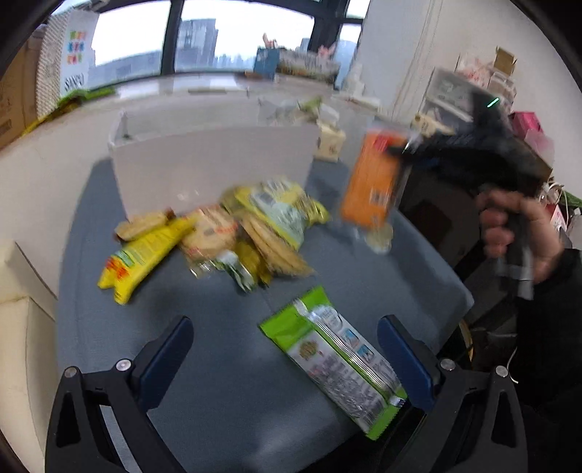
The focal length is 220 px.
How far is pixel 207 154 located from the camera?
0.769ft

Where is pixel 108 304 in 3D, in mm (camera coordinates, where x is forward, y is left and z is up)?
(174, 185, -54)

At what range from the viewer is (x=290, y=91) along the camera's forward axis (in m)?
0.51

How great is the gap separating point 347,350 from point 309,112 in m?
0.30

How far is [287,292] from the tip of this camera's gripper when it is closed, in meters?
0.11

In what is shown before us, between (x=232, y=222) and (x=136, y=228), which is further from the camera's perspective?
(x=232, y=222)

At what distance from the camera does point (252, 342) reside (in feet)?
0.63

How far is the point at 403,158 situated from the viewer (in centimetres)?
21.8

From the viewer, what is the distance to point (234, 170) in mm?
274

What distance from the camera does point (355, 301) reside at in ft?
0.81

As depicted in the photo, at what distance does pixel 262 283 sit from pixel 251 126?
18.5 centimetres

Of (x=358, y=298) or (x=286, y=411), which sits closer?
(x=286, y=411)

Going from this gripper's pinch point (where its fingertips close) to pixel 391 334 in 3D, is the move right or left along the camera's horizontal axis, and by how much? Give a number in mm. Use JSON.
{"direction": "right", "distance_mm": 48}

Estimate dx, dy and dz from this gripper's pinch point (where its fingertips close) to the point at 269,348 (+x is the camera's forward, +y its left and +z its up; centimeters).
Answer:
(6.2, 1.6, -5.4)

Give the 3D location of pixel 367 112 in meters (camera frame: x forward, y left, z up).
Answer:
(0.624, -0.275, 0.479)

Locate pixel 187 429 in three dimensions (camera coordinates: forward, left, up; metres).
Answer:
(0.125, 0.080, -0.143)

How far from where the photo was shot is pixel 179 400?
0.14 m

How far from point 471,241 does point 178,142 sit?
4.530 feet

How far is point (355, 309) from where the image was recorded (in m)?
0.24

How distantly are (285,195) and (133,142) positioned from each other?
0.618ft

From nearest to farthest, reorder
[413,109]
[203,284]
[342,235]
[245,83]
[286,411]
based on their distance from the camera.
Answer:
[286,411] → [203,284] → [342,235] → [245,83] → [413,109]

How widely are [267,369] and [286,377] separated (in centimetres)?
1.8

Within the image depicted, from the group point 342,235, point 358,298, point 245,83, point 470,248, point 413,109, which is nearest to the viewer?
point 358,298

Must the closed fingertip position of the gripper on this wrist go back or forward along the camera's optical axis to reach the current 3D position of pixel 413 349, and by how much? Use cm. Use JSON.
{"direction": "back", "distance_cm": 5.7}

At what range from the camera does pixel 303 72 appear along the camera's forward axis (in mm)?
684

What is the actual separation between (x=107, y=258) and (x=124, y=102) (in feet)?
1.17

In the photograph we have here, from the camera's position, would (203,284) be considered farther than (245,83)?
No
